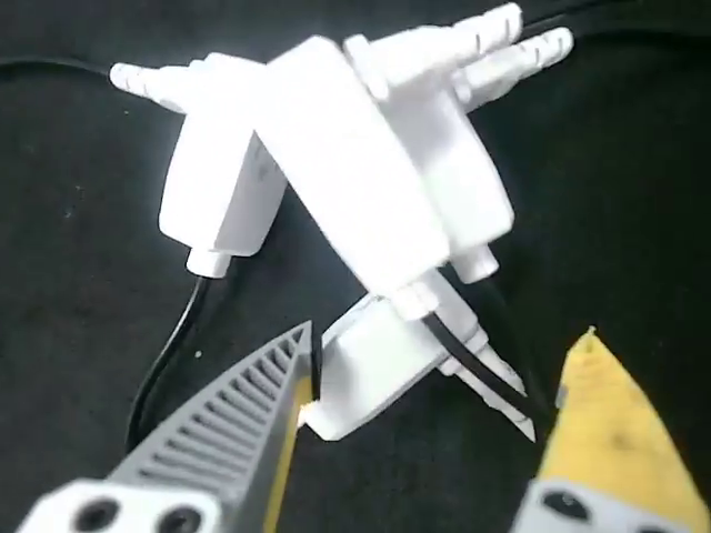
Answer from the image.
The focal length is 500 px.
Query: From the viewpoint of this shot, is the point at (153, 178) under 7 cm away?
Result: nope
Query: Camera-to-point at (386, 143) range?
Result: 9.4 cm
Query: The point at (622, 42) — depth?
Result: 13.5 cm
